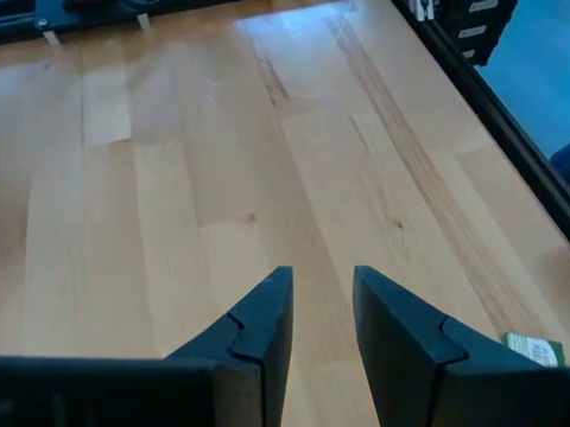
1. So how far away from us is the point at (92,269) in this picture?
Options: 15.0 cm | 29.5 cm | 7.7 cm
29.5 cm
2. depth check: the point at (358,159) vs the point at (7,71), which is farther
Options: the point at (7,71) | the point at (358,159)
the point at (7,71)
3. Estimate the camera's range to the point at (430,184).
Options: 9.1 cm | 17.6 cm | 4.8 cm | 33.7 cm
33.7 cm
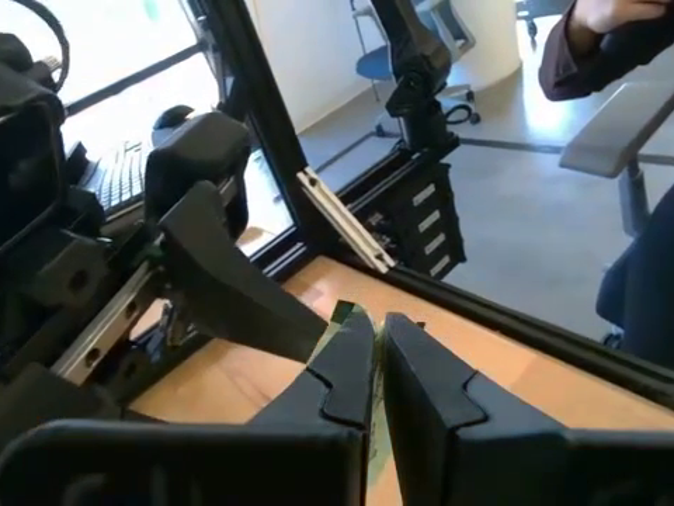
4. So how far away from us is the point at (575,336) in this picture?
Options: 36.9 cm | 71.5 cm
36.9 cm
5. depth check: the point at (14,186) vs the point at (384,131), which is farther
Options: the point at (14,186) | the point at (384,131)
the point at (384,131)
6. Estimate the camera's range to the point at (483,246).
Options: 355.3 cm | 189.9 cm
189.9 cm
